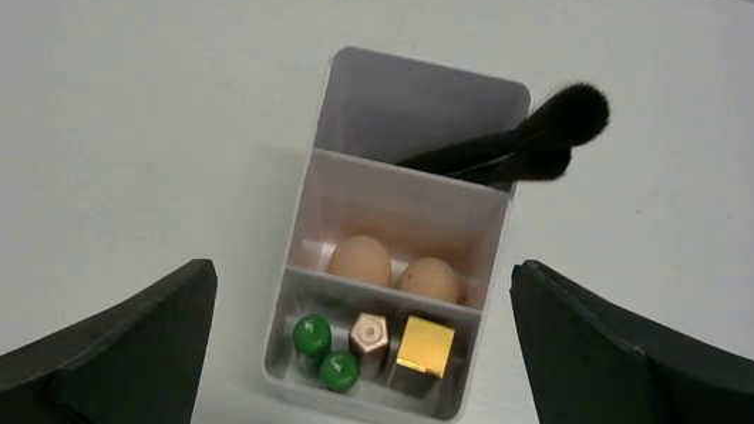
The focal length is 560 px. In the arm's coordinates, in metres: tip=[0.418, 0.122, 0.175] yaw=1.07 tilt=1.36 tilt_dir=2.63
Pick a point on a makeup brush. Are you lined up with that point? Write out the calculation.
Makeup brush: pixel (572, 117)
Where the gripper would land if lowered vertically: (358, 367)
Offset right in the image ≈ 0.083 m
Offset up in the image ≈ 0.076 m
Image right, in the arm's axes = (cos(yaw), sin(yaw)) = (cos(1.07), sin(1.07)) = (0.480, 0.877)
Image up, in the arm's axes = (-sin(yaw), cos(yaw)) = (-0.877, 0.480)
Move = offset right × image right + offset up × image up = 0.083 × (0.480, 0.877) + 0.076 × (-0.877, 0.480) = (-0.027, 0.109) m
Target = tip + move = (0.418, 0.122) + (-0.027, 0.109) = (0.391, 0.231) m
Length of the move = √((-0.027)² + 0.109²) = 0.112 m
Lined up (within 0.02 m)? 0.112 ≥ 0.02, so no
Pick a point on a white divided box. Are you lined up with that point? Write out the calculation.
White divided box: pixel (393, 110)
Where the gripper would land if lowered vertically: (358, 367)
Offset right in the image ≈ 0.018 m
Offset up in the image ≈ 0.124 m
Image right, in the arm's axes = (cos(yaw), sin(yaw)) = (cos(1.07), sin(1.07)) = (0.480, 0.877)
Image up, in the arm's axes = (-sin(yaw), cos(yaw)) = (-0.877, 0.480)
Move = offset right × image right + offset up × image up = 0.018 × (0.480, 0.877) + 0.124 × (-0.877, 0.480) = (-0.100, 0.075) m
Target = tip + move = (0.418, 0.122) + (-0.100, 0.075) = (0.318, 0.197) m
Length of the move = √((-0.100)² + 0.075²) = 0.125 m
Lined up (within 0.02 m)? 0.125 ≥ 0.02, so no
